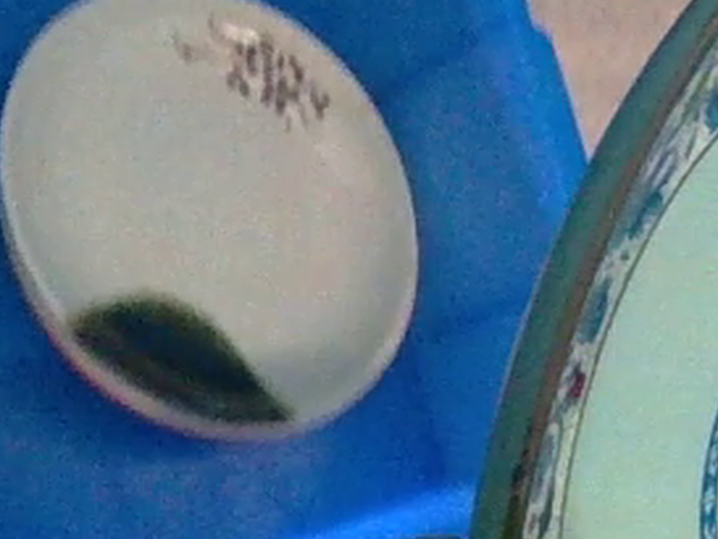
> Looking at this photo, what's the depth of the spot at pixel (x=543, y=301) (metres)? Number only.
0.082
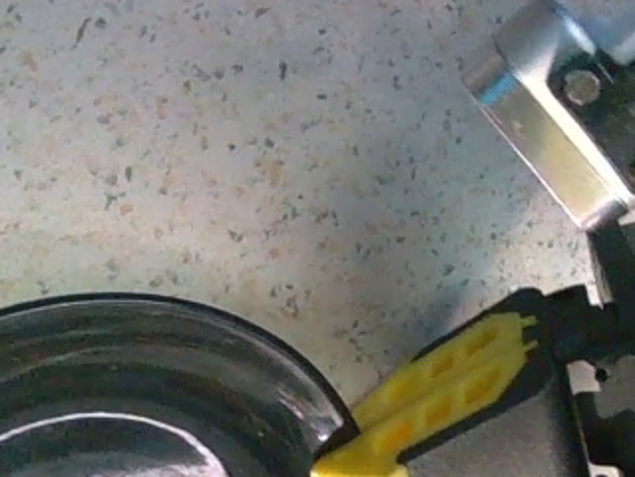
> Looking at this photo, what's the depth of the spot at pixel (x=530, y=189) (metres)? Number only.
0.241
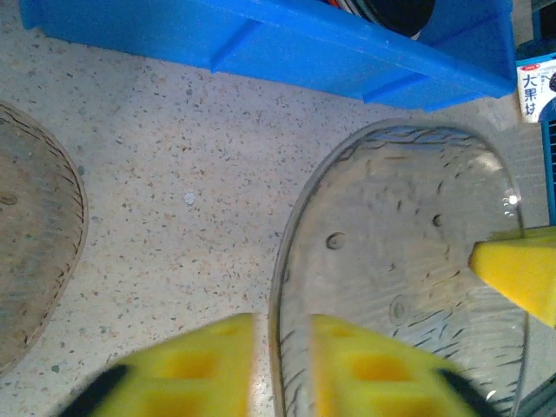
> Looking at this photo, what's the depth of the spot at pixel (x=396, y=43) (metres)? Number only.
0.194
